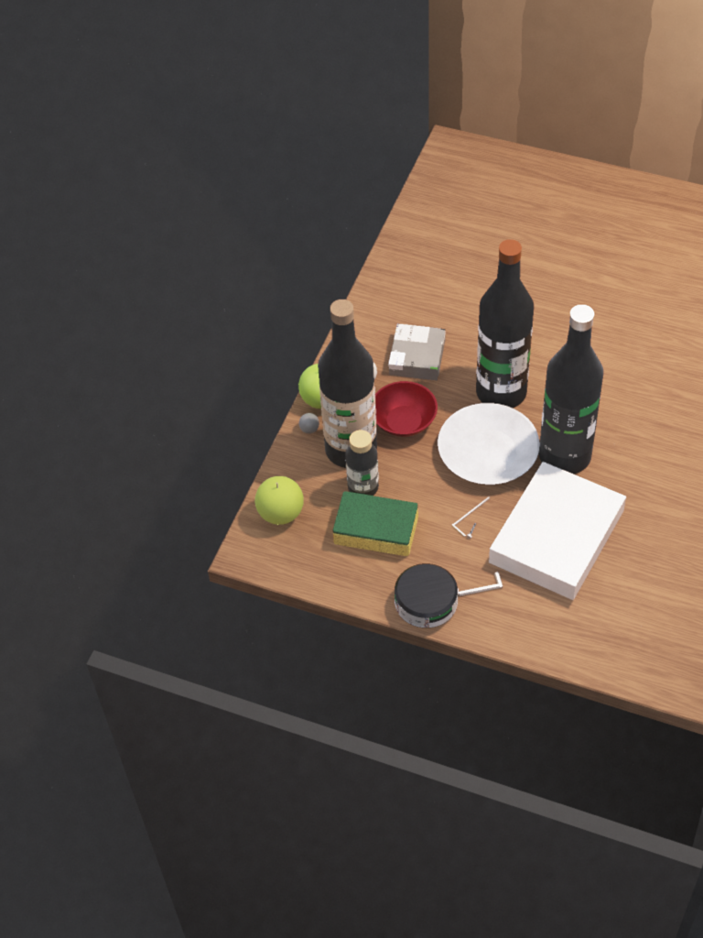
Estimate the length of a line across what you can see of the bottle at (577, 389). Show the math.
Actual size: about 7.4 cm
Edge pixels: (545, 385), (600, 392)
Size in pixels = sqrt((600 - 545)^2 + (392 - 385)^2) = 55 px
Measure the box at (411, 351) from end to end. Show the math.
Actual size: about 7.4 cm
Edge pixels: (392, 349), (441, 354)
Size in pixels = sqrt((441 - 392)^2 + (354 - 349)^2) = 49 px
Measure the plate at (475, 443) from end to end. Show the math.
Actual size: about 14.3 cm
Edge pixels: (438, 443), (538, 443)
Size in pixels = 538 - 438 = 100 px
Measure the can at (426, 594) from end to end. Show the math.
Actual size: about 8.8 cm
Edge pixels: (426, 563), (426, 627)
Size in pixels = 627 - 563 = 64 px
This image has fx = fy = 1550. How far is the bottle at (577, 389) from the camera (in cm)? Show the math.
Distance from the camera = focal length * actual size / size in pixels = 1550 * 7.4 / 55 = 208.5 cm
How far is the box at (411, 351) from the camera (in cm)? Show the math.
Distance from the camera = focal length * actual size / size in pixels = 1550 * 7.4 / 49 = 234.1 cm
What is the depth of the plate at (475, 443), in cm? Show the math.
Distance from the camera = focal length * actual size / size in pixels = 1550 * 14.3 / 100 = 221.7 cm
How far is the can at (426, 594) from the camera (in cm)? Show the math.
Distance from the camera = focal length * actual size / size in pixels = 1550 * 8.8 / 64 = 213.1 cm
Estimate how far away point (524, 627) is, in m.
2.067
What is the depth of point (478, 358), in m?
2.237
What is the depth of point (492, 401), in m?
2.275
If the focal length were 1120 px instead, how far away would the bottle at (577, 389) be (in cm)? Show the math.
Distance from the camera = focal length * actual size / size in pixels = 1120 * 7.4 / 55 = 150.7 cm
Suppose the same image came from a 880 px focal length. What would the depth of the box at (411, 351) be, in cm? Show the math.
Distance from the camera = focal length * actual size / size in pixels = 880 * 7.4 / 49 = 132.9 cm
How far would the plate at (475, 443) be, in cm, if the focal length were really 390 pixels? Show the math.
Distance from the camera = focal length * actual size / size in pixels = 390 * 14.3 / 100 = 55.8 cm
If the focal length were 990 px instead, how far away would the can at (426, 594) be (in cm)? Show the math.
Distance from the camera = focal length * actual size / size in pixels = 990 * 8.8 / 64 = 136.1 cm
